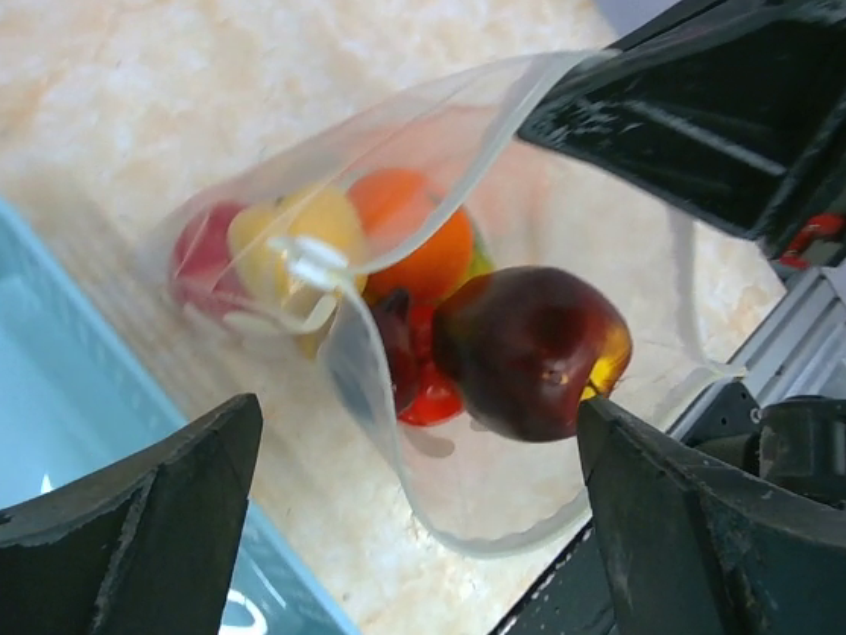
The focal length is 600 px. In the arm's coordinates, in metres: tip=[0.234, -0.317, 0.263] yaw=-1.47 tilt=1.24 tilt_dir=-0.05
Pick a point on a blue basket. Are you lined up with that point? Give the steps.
Blue basket: at (32, 379)
Going straight down, the gripper lands at: (266, 487)
Offset right in the image ~ -0.134 m
Offset up in the image ~ 0.053 m
Image right, in the arm's axes = (cos(yaw), sin(yaw)) = (cos(-1.47), sin(-1.47)) = (0.101, -0.995)
Image up, in the arm's axes = (-sin(yaw), cos(yaw)) = (0.995, 0.101)
Move = offset right * image right + offset up * image up = -0.134 * (0.101, -0.995) + 0.053 * (0.995, 0.101) = (0.039, 0.139) m
New position = tip + move = (0.234, -0.317) + (0.039, 0.139) = (0.273, -0.178) m
Length of the move = sqrt(0.039**2 + 0.139**2) = 0.144 m
Lined up (within 0.02 m)? 0.144 >= 0.02, so no
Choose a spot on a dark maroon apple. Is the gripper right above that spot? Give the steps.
Dark maroon apple: at (532, 342)
Going straight down, the gripper lands at: (266, 487)
Offset right in the image ~ 0.068 m
Offset up in the image ~ 0.041 m
Image right, in the arm's axes = (cos(yaw), sin(yaw)) = (cos(-1.47), sin(-1.47)) = (0.101, -0.995)
Image up, in the arm's axes = (-sin(yaw), cos(yaw)) = (0.995, 0.101)
Move = offset right * image right + offset up * image up = 0.068 * (0.101, -0.995) + 0.041 * (0.995, 0.101) = (0.048, -0.064) m
New position = tip + move = (0.234, -0.317) + (0.048, -0.064) = (0.282, -0.381) m
Length of the move = sqrt(0.048**2 + (-0.064)**2) = 0.080 m
Lined up (within 0.02 m)? 0.080 >= 0.02, so no
